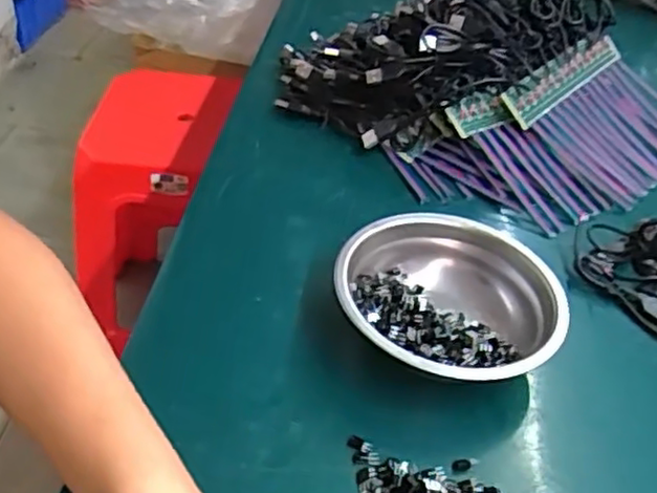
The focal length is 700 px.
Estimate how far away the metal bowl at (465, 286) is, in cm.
40.9
